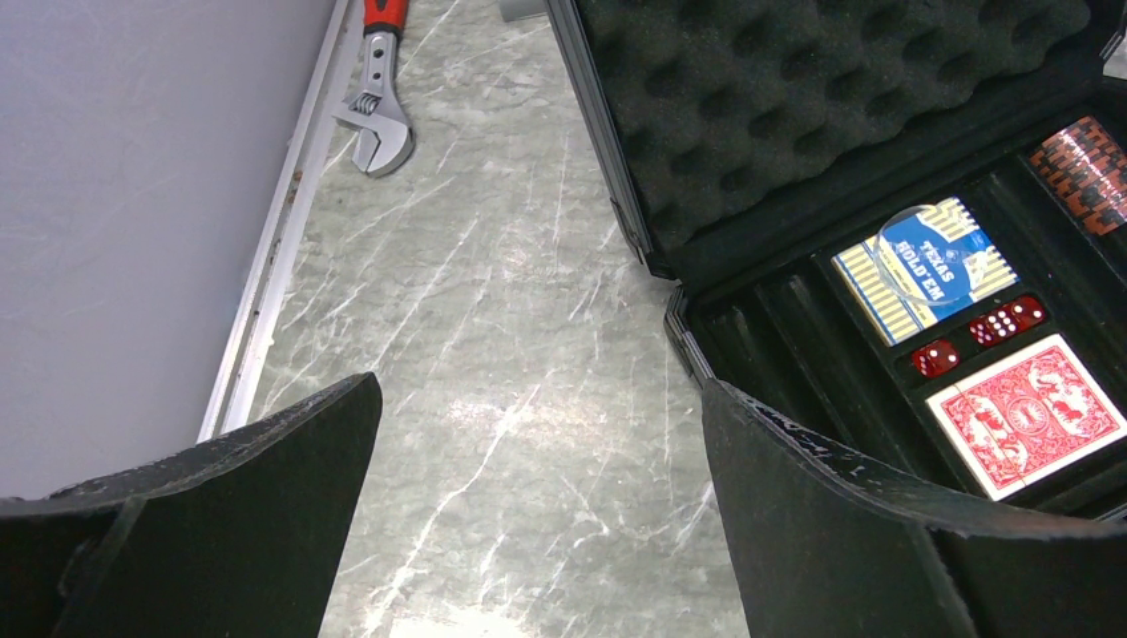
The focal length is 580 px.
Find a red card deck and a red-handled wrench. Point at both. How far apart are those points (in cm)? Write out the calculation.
Red card deck: pixel (1026, 415), depth ≈ 32.9 cm
Red-handled wrench: pixel (370, 112), depth ≈ 44.5 cm
Gap across the image ≈ 47.2 cm
Depth gap = 44.5 − 32.9 = 11.6 cm
Straight-line distance = √(gap across the image² + depth gap²) = √(47.2² + 11.6²) = 48.6 cm
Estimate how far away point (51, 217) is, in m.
0.31
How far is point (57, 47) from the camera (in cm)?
30.1
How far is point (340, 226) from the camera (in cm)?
43.3
